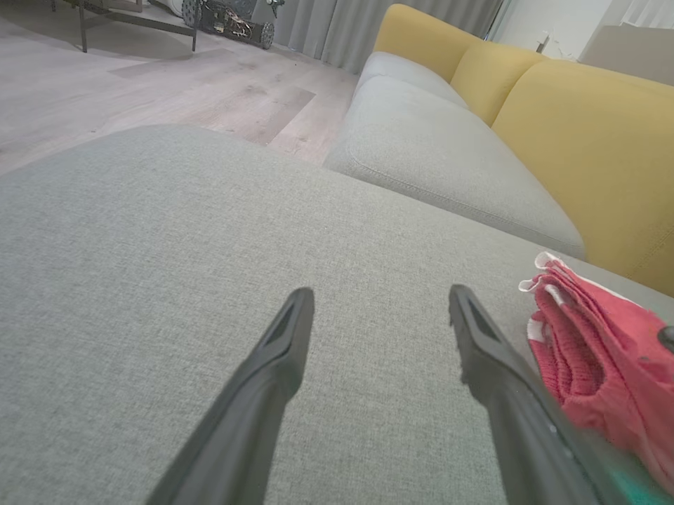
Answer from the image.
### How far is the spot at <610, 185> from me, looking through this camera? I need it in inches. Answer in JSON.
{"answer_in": 27.2}

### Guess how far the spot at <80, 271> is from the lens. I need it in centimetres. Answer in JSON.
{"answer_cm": 21.7}

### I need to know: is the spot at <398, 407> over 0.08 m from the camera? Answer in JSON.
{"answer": true}

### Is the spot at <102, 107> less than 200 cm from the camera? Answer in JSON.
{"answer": true}

